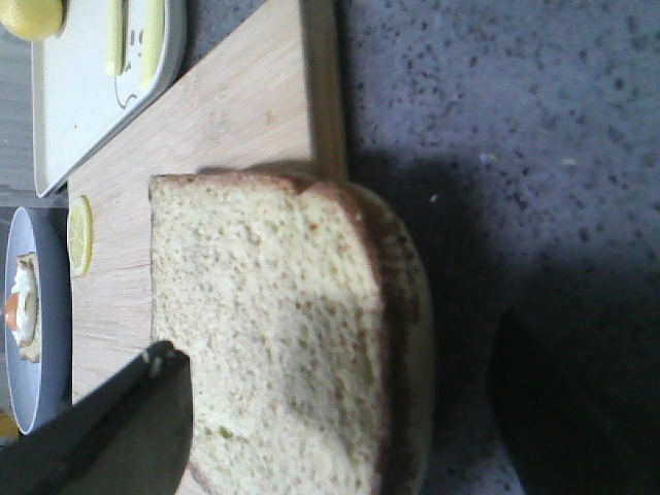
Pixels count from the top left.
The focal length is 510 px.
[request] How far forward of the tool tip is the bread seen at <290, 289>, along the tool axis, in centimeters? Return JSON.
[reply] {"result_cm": 3.1}
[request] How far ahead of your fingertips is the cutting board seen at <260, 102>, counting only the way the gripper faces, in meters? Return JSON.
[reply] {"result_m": 0.097}
